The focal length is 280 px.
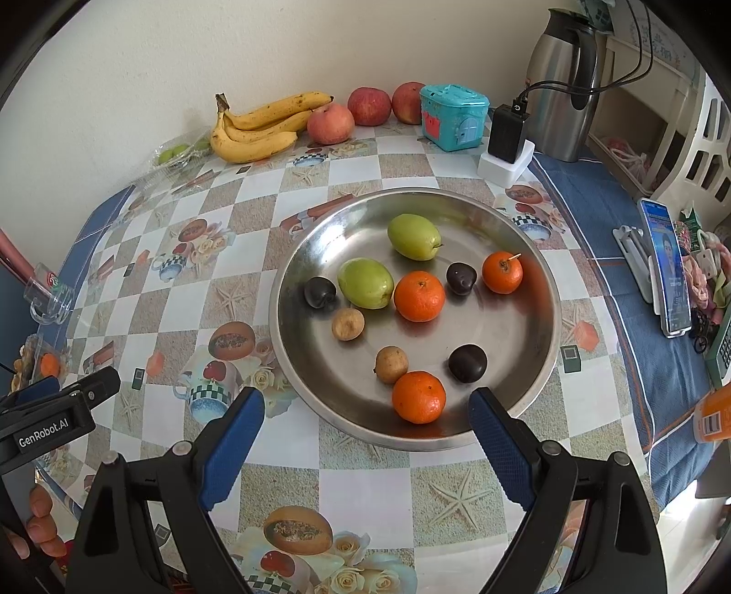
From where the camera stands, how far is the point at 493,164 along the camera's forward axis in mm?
282

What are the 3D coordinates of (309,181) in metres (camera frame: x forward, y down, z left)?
(0.332, -0.173, 0.071)

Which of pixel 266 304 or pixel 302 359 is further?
pixel 266 304

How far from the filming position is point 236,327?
24.8cm

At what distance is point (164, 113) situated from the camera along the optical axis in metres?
0.373

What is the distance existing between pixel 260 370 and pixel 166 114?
61.1 cm

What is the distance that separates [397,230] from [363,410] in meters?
0.153

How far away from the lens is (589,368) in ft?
0.608

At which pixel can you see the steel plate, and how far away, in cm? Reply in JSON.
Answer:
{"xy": [512, 338], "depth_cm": 20.8}

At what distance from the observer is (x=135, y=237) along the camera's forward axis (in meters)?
0.353

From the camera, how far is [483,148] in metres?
0.341

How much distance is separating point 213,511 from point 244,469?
55 mm

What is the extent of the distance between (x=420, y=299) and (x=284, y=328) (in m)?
0.104

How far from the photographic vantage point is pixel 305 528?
0.157 meters

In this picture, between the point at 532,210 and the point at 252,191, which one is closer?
the point at 532,210

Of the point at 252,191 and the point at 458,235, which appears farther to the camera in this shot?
the point at 252,191

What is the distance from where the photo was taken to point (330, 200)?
310 mm

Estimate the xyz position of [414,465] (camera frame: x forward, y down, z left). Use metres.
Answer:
(0.177, 0.108, -0.036)
